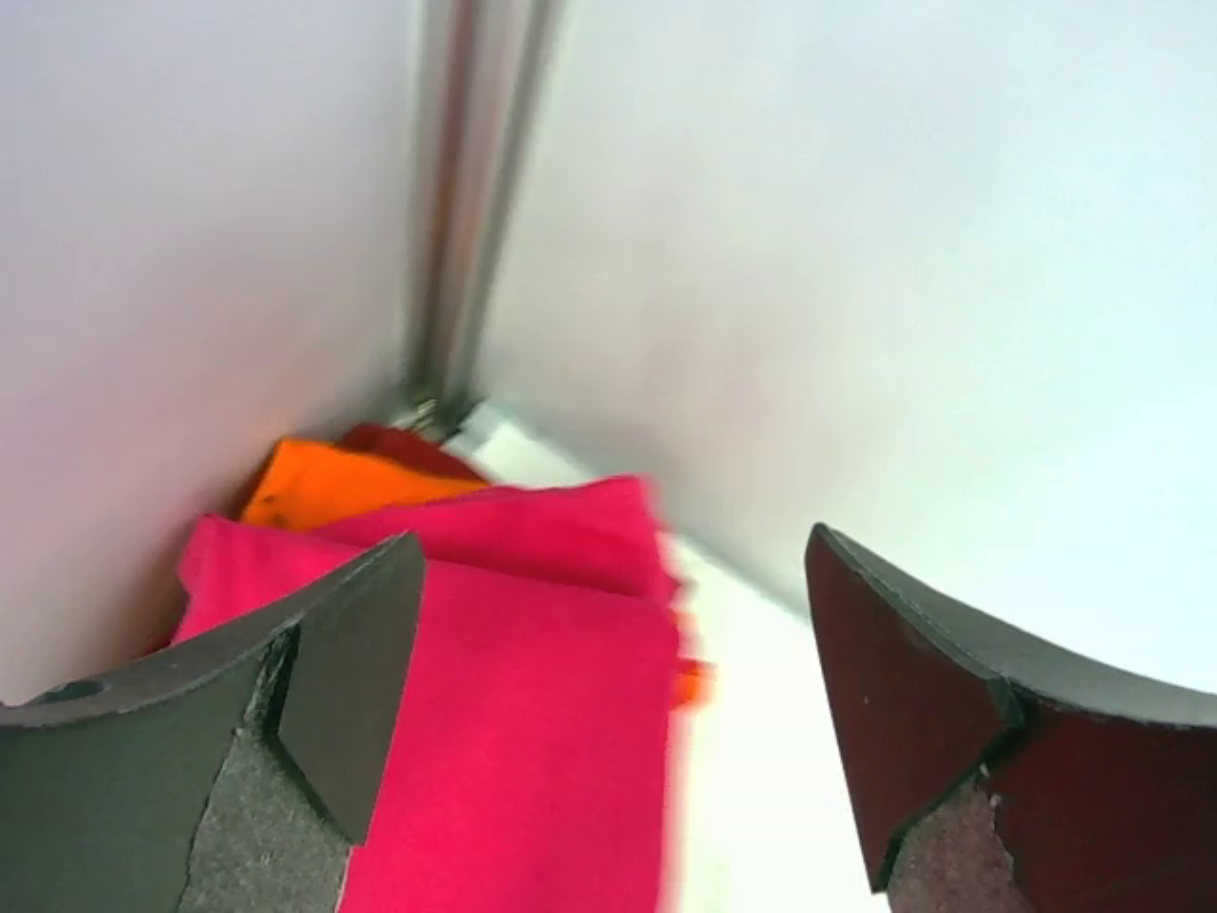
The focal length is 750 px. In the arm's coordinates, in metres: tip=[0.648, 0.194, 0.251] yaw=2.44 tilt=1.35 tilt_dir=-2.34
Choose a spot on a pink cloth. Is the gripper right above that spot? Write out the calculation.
Pink cloth: at (521, 790)
Going straight down, the gripper lands at: (508, 670)
Gap right in the image ≈ 0.007 m
Gap up in the image ≈ -0.038 m
Image right, in the arm's axes = (cos(yaw), sin(yaw)) = (cos(2.44), sin(2.44)) = (-0.764, 0.645)
Image up, in the arm's axes = (-sin(yaw), cos(yaw)) = (-0.645, -0.764)
Move = gap right * image right + gap up * image up = 0.007 * (-0.764, 0.645) + (-0.038) * (-0.645, -0.764) = (0.019, 0.034) m
Target = tip + move = (0.648, 0.194) + (0.019, 0.034) = (0.667, 0.228) m
Length of the move = sqrt(0.019^2 + 0.034^2) = 0.039 m
Lined up (within 0.02 m)? 0.039 >= 0.02, so no
